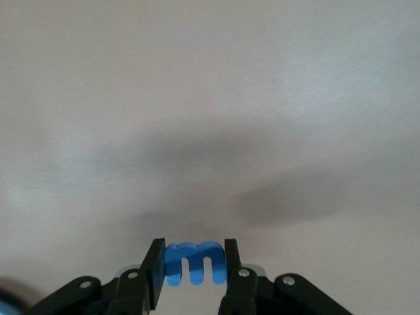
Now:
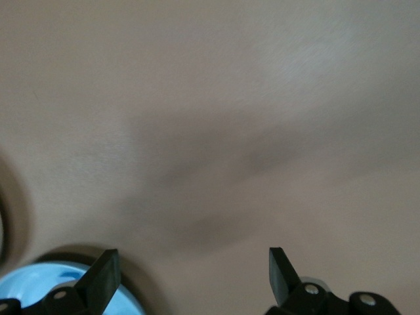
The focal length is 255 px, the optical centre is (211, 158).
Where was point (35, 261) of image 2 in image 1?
out of view
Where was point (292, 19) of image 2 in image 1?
[226, 94]
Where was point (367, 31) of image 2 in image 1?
[301, 121]
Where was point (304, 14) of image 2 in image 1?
[239, 92]
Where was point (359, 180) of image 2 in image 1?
[276, 272]
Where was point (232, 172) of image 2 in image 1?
[148, 236]
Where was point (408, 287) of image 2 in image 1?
out of view
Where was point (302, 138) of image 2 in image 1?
[222, 216]
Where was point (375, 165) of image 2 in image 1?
[295, 260]
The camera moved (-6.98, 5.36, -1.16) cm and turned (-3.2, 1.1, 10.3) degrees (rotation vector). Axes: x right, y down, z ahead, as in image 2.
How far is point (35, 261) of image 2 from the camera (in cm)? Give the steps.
Same point in image 1: out of view, so can't triangulate
Depth by eye ≈ 29.0 cm
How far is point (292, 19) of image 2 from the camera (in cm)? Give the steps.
Same point in image 1: (226, 94)
Lens distortion: small
Without the rotation = (226, 94) rotated by (3.2, -1.1, -10.3) degrees = (208, 77)
Disparity in x = 208 - 292 = -84 px
Pixels from centre = 208 - 211 = -3 px
Depth = (focal length · move right - pixels from centre · move ahead) / disparity = (255 · (-6.98) - (-3) · (-1.16)) / (-84) = (-1779.9 - 3.48) / (-84) = -1783.38 / (-84) = 21.2 cm
